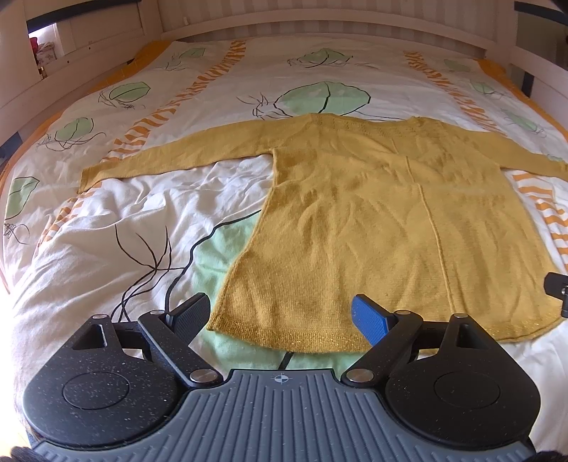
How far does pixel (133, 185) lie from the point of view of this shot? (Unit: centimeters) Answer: 39 centimeters
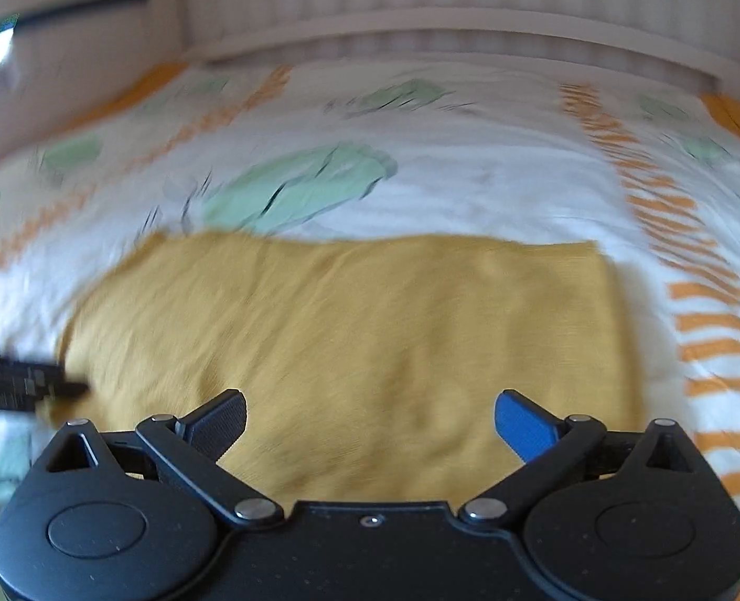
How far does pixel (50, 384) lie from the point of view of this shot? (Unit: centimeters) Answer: 18 centimeters
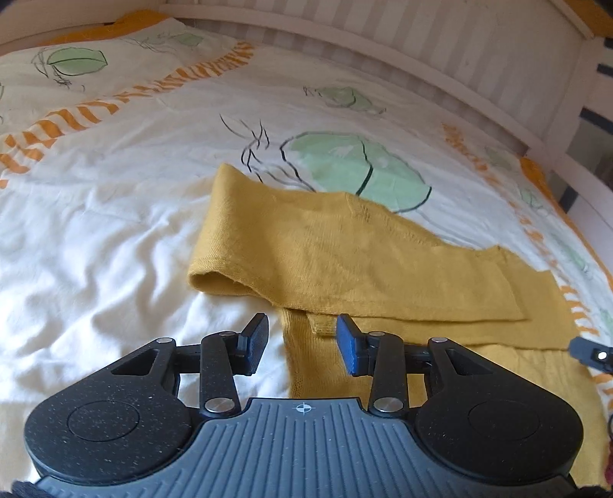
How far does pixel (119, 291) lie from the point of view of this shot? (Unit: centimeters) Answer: 14 centimeters
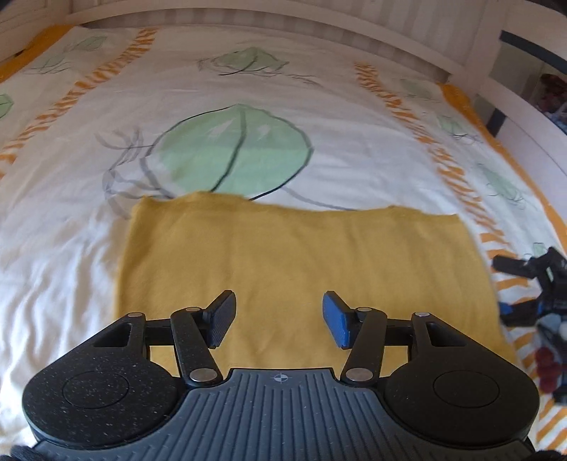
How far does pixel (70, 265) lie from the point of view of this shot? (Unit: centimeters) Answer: 19 centimeters
